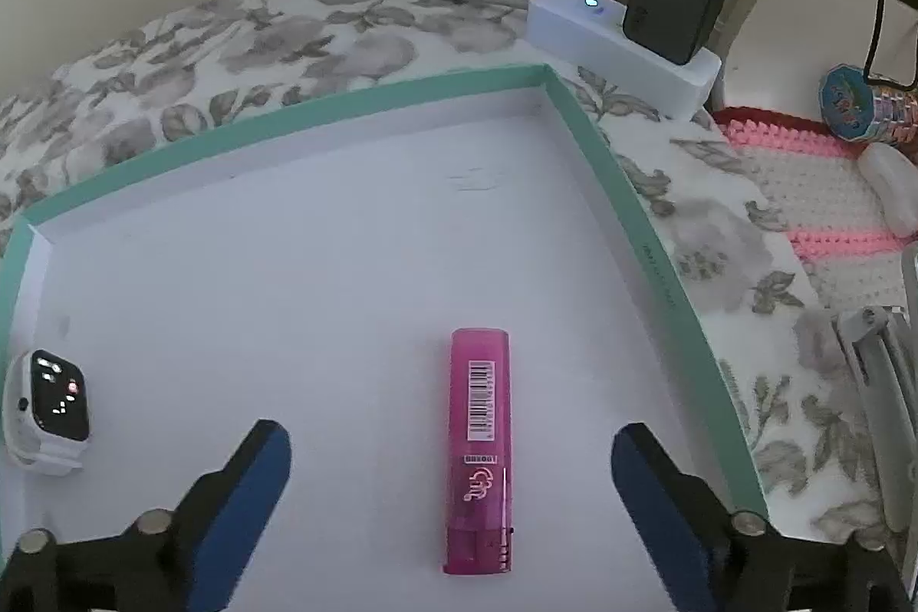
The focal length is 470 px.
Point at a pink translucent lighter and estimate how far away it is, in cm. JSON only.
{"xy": [478, 498], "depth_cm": 13.2}
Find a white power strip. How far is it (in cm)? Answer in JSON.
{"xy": [572, 21], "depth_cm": 22.8}
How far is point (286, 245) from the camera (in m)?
0.189
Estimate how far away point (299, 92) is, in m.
0.236
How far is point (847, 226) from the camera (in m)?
0.208
